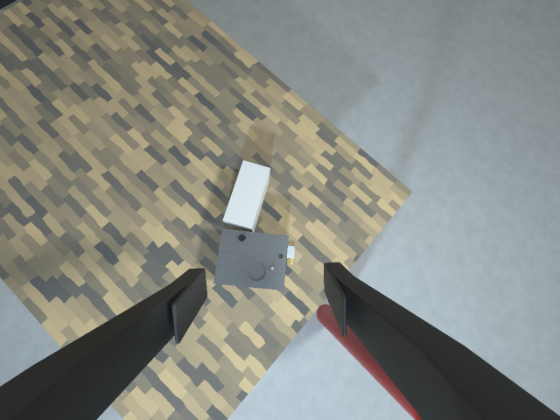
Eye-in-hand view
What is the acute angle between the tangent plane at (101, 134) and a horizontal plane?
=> 0°
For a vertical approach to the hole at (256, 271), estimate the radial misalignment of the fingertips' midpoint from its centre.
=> 12 mm
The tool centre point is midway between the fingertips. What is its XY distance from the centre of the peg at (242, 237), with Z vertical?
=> 61 mm
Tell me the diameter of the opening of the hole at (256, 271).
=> 31 mm
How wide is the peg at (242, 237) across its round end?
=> 11 mm
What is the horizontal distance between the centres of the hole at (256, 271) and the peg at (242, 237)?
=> 59 mm
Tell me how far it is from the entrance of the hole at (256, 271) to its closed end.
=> 3 mm
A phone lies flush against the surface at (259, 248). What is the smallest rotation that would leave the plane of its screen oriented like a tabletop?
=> 0°
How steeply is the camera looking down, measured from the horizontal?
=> 77°
